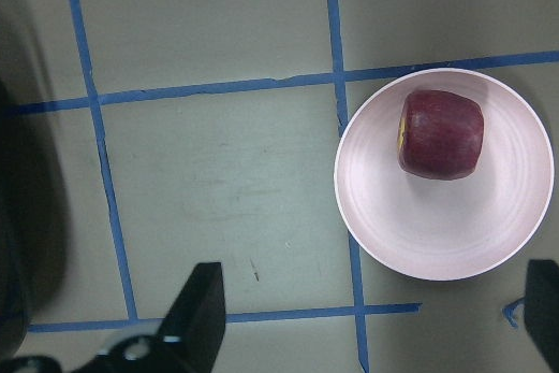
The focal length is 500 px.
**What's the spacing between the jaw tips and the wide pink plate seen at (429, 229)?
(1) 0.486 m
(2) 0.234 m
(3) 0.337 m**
3

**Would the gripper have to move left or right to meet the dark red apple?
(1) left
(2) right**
2

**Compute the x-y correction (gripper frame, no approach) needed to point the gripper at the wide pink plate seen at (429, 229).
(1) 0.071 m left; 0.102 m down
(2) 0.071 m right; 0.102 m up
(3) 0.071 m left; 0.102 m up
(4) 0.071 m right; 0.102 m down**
4

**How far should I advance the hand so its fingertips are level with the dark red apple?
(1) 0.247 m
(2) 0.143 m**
1

